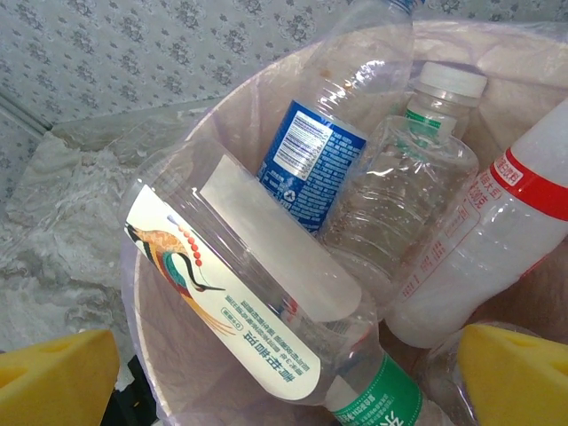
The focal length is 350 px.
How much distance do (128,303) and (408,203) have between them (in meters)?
0.156

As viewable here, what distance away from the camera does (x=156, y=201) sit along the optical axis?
0.157m

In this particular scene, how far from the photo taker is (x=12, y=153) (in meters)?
0.833

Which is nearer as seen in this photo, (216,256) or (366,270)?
(216,256)

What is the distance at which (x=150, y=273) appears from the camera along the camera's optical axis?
0.194 meters

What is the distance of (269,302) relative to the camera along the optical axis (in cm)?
15.1

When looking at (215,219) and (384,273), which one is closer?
(215,219)

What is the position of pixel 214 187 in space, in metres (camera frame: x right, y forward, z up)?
(-0.036, 0.177, 0.013)

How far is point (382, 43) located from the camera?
208 mm

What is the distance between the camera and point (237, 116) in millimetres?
240

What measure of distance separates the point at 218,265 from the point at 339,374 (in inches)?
2.89

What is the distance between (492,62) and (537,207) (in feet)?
0.315

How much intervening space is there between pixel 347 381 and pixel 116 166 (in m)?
0.687

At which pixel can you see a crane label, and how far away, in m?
[240, 285], 0.152 m

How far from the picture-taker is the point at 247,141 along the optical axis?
9.98 inches

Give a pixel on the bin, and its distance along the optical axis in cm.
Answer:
(169, 355), 17.4 cm

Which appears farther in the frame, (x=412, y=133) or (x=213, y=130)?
(x=213, y=130)

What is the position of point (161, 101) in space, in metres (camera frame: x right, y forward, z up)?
(-0.275, 0.764, 0.248)

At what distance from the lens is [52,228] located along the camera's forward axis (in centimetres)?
68.2
